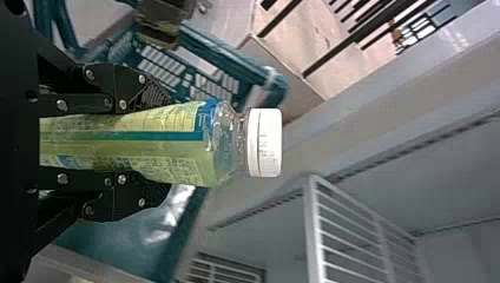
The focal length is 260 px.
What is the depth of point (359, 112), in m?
0.256
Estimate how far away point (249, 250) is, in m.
0.635
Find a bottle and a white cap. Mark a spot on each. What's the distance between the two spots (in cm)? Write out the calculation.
Bottle: at (190, 143), depth ≈ 13.5 cm
White cap: at (264, 146), depth ≈ 14.1 cm
Difference in the image plane ≈ 3.9 cm
Depth difference = 14.1 - 13.5 = 0.6 cm
Straight-line distance = √(difference in the image plane² + depth difference²) = √(3.9² + 0.6²) = 3.9 cm
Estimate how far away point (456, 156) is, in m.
0.296
